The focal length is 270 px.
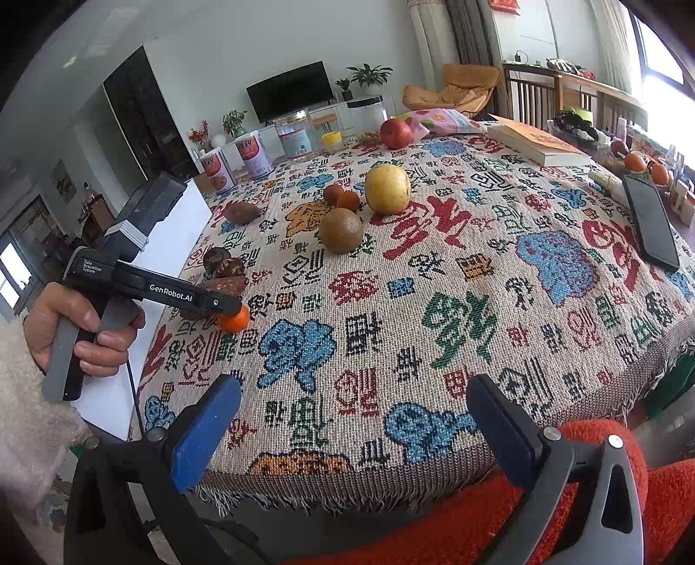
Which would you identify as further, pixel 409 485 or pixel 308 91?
pixel 308 91

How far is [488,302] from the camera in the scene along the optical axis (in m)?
0.20

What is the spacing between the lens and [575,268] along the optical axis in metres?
0.20

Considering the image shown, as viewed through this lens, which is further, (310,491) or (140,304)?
(140,304)

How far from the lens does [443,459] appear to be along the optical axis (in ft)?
0.45

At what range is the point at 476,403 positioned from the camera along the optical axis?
0.306 feet

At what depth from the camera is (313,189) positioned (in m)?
0.44

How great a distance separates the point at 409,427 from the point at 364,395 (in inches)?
1.58

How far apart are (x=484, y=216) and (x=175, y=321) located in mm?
409

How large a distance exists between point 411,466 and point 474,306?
0.13 meters

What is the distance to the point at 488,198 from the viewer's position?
0.30 meters

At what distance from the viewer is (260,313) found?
26.4 cm

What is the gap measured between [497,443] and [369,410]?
4.29 inches

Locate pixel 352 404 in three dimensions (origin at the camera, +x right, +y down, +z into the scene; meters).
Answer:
(0.001, 0.074, 0.178)

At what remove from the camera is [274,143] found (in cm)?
247.3

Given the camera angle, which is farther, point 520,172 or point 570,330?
point 520,172

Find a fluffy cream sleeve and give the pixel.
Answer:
[31,417]

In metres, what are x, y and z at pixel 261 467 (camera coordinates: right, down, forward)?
(-0.064, 0.121, 0.157)
